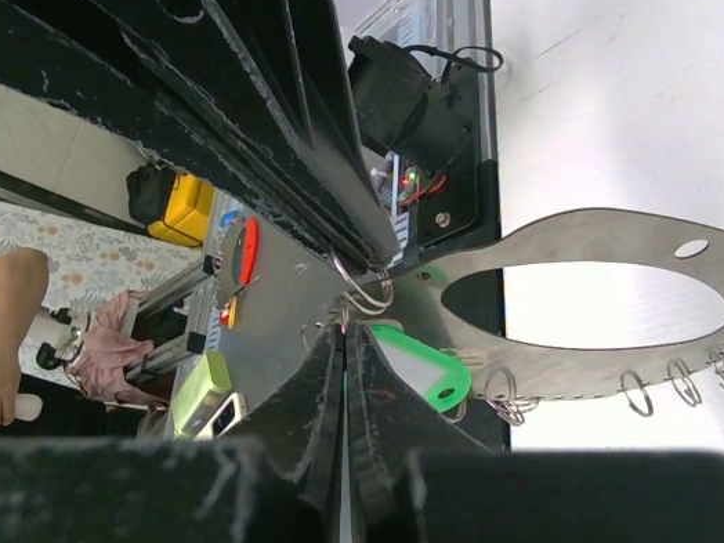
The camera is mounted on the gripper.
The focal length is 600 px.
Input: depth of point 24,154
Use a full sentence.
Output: From the lens, point 24,154 is about 2.441 metres away.
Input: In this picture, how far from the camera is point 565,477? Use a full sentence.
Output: From the viewpoint of this photo, point 565,477 is 0.032 metres away.
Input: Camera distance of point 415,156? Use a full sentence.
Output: Looking through the camera, point 415,156 is about 0.552 metres away.
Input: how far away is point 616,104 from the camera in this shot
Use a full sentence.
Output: The depth of point 616,104 is 0.443 metres.
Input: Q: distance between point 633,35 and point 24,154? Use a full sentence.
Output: Point 633,35 and point 24,154 sit about 2.580 metres from each other.
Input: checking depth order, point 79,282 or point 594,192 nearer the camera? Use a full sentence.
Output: Of point 594,192 and point 79,282, the one nearer the lens is point 594,192.
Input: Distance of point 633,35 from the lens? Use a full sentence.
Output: Point 633,35 lies at roughly 0.455 metres from the camera.
